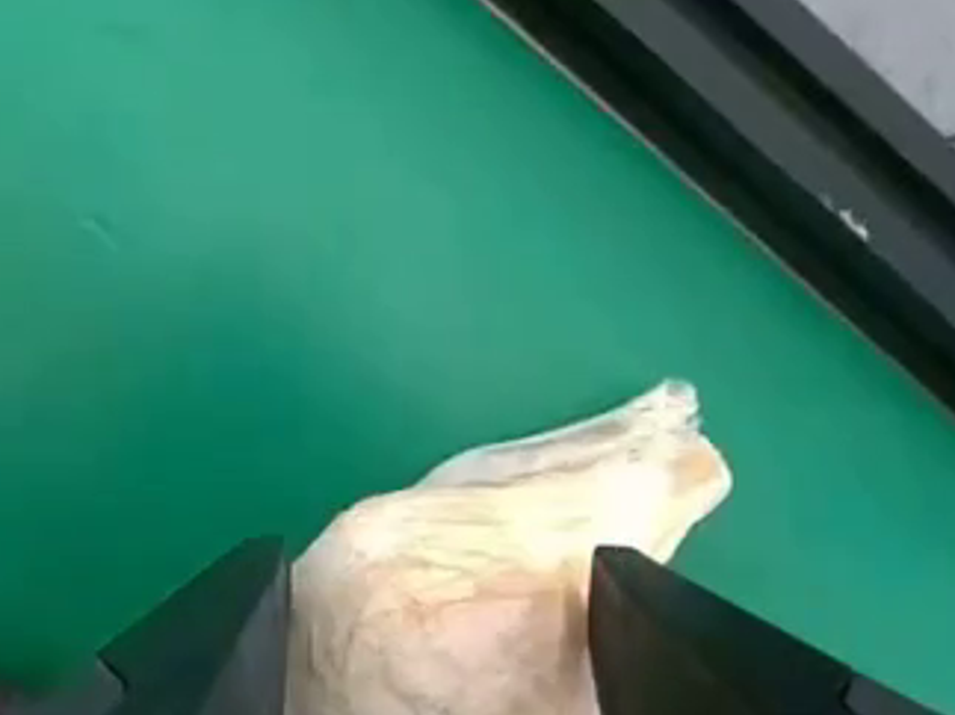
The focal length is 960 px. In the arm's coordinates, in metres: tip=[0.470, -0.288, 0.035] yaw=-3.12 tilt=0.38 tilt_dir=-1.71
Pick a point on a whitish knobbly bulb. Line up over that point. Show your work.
Whitish knobbly bulb: at (477, 613)
Spot straight below the gripper: (447, 569)
Error right in the picture ≈ 0.003 m
Error up in the picture ≈ -0.005 m
Picture right, in the arm's axes = (cos(yaw), sin(yaw)) = (cos(-3.12), sin(-3.12)) = (-1.000, -0.022)
Picture up, in the arm's axes = (-sin(yaw), cos(yaw)) = (0.022, -1.000)
Move = error right × picture right + error up × picture up = 0.003 × (-1.000, -0.022) + (-0.005) × (0.022, -1.000) = (-0.003, 0.005) m
Target = tip + move = (0.470, -0.288) + (-0.003, 0.005) = (0.467, -0.283) m
Distance to move = √((-0.003)² + 0.005²) = 0.006 m
Lined up to begin with (within 0.02 m)? 0.006 < 0.02, so yes
